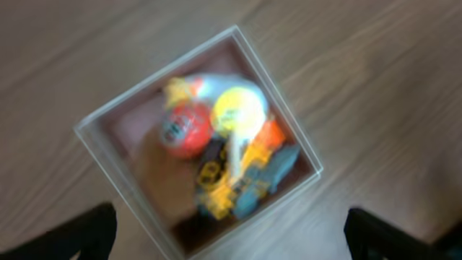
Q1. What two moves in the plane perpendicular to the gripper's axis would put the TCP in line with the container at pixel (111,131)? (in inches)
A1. left 6.6, down 2.8

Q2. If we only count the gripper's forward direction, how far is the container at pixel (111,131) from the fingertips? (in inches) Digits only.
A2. 8.6

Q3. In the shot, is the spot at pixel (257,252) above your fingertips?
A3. no

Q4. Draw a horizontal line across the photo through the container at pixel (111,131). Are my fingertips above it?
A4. no

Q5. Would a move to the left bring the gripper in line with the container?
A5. yes

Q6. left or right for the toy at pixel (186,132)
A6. left

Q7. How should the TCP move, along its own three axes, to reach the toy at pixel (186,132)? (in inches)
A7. left 1.9, down 1.5, forward 5.8

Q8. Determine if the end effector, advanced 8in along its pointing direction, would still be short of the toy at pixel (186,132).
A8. no

